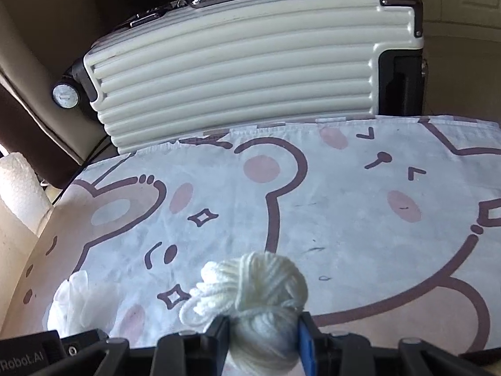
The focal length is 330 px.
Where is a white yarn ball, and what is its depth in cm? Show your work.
Pixel: (262, 291)
Edge pixels: (229, 354), (280, 256)
Apparent size = √((280 − 229)² + (354 − 256)²) = 110 px
True size ≈ 4.5 cm
Distance = focal length × true size / apparent size = 330 × 4.5 / 110 = 13.5 cm
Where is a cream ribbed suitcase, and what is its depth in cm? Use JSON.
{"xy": [331, 45], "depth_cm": 35.1}
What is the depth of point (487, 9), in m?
0.82
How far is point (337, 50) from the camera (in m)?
0.36
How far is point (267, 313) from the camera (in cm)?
12.5
